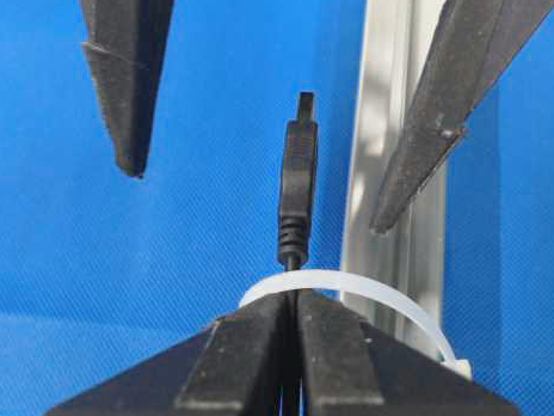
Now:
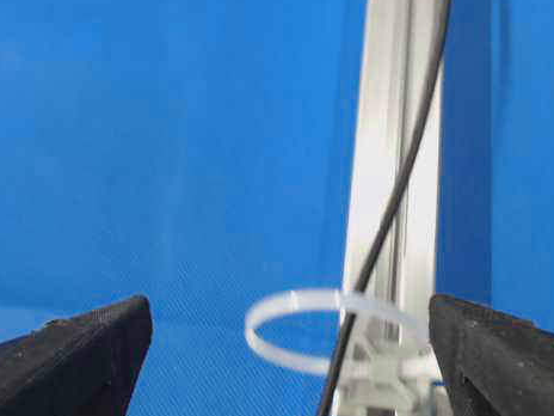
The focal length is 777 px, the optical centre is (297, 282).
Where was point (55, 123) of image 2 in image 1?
[21, 107]
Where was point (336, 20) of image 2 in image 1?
[329, 2]
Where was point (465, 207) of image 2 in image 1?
[470, 203]
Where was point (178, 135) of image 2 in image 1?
[156, 122]
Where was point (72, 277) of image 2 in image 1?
[35, 276]
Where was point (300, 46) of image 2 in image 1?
[290, 28]
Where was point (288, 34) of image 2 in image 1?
[277, 15]
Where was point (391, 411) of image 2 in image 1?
out of view
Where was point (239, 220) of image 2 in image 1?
[222, 215]
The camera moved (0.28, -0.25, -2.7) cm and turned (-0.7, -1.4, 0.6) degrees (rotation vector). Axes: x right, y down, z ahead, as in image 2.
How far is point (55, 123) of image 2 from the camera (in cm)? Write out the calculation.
Match in image 1: (21, 107)
Lens distortion: small
Corrected for the turn = (21, 107) rotated by (0.7, 1.4, -0.6) degrees = (40, 101)
Disparity in y = 101 − 123 = -22 px
Pixels from centre = 101 − 282 = -181 px
Depth = (focal length × move down − pixels from centre × move ahead) ÷ disparity = (777 × (-0.25) − (-181) × (-2.7)) ÷ (-22) = (-194.25 − 488.7) ÷ (-22) = -682.95 ÷ (-22) = 31.0 cm
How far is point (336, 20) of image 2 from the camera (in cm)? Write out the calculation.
Match in image 1: (329, 2)
Lens distortion: small
Corrected for the turn = (329, 2) rotated by (0.7, 1.4, -0.6) degrees = (345, -10)
Disparity in y = -10 − 20 = -30 px
Pixels from centre = -10 − 282 = -292 px
Depth = (focal length × move down − pixels from centre × move ahead) ÷ disparity = (777 × (-0.25) − (-292) × (-2.7)) ÷ (-30) = (-194.25 − 788.4) ÷ (-30) = -982.65 ÷ (-30) = 32.8 cm
